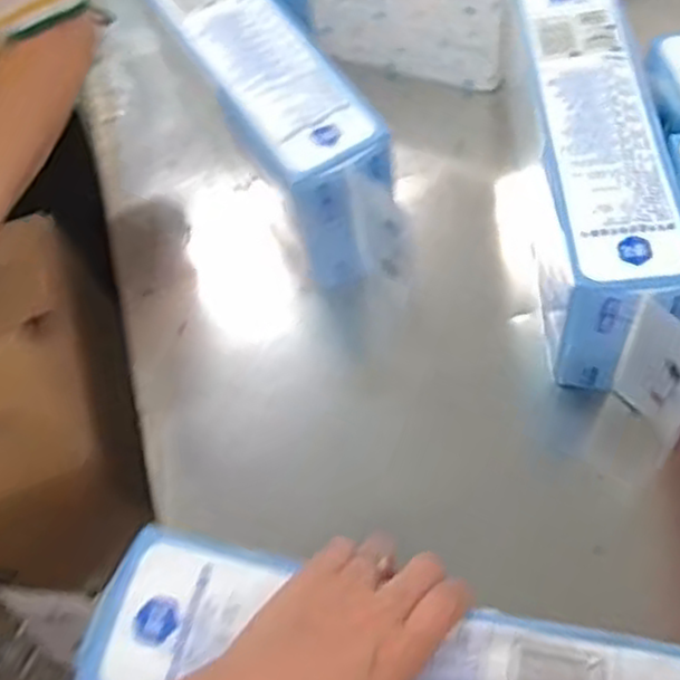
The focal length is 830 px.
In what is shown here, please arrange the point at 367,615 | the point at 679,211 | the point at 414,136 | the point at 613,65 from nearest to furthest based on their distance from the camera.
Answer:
the point at 367,615 < the point at 679,211 < the point at 613,65 < the point at 414,136

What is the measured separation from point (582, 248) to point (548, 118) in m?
0.116

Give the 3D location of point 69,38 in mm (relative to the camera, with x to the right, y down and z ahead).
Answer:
(-214, -239, 644)

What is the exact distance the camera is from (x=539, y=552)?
903 mm

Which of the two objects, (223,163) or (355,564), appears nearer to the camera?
(355,564)

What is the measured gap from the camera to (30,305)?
0.737 metres

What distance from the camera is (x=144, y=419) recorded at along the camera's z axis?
0.696 metres

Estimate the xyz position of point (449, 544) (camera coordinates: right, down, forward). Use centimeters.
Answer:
(12.2, 21.9, 94.5)

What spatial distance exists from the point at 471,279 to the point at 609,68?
1.137ft

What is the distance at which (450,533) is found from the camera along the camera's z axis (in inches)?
37.17

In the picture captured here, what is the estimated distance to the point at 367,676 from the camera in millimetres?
425

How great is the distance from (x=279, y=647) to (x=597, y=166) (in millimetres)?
365

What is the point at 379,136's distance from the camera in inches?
23.50

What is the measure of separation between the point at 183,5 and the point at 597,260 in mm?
418

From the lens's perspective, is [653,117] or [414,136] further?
[414,136]

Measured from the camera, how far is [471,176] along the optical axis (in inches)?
34.16

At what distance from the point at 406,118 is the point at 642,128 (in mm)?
330

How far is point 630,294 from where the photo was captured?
0.525m

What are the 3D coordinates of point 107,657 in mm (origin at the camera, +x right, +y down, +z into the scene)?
(-117, 159, 469)

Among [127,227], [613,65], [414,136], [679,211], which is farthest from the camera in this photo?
[414,136]

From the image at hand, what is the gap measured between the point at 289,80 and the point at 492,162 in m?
0.303

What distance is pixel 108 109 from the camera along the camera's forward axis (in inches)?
33.53

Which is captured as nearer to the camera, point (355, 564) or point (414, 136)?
point (355, 564)
